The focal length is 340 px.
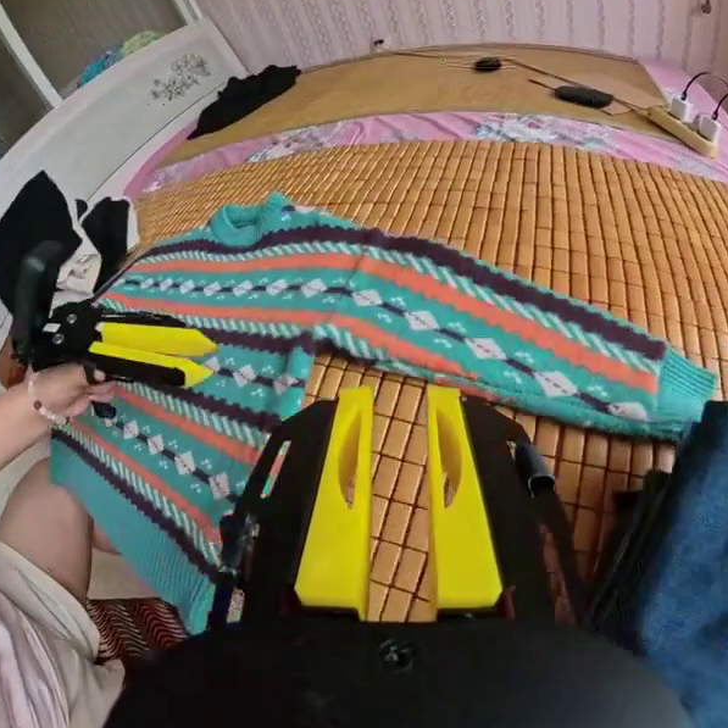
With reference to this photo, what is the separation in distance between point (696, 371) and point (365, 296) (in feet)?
1.179

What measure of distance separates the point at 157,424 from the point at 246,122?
114.3 cm

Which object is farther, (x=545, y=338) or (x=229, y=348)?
(x=229, y=348)

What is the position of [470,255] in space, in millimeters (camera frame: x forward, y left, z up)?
(368, -119, 126)

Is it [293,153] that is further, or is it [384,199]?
[293,153]

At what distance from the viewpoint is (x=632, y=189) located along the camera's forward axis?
0.375 metres

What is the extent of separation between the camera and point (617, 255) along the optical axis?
0.327m

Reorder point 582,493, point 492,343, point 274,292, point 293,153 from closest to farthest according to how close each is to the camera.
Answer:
1. point 582,493
2. point 492,343
3. point 274,292
4. point 293,153

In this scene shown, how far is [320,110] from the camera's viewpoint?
2.809 ft

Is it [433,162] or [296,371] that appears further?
[433,162]

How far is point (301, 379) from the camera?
1.177 feet

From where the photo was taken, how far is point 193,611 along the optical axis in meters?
0.265

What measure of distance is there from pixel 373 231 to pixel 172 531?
0.436 metres

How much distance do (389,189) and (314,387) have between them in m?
0.354

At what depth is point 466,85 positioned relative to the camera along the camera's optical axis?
0.710 meters

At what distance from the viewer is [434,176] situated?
0.503 metres

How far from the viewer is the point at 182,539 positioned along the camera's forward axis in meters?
0.309

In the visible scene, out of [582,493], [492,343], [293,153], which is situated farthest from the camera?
[293,153]

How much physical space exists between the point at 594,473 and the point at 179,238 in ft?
2.571

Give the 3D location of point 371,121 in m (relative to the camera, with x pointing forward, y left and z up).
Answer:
(0.700, -0.003, 0.576)

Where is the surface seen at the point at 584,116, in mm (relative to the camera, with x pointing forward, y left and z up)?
(515, -446, 540)

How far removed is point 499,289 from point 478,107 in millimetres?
582

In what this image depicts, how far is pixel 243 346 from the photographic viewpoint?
0.415 metres
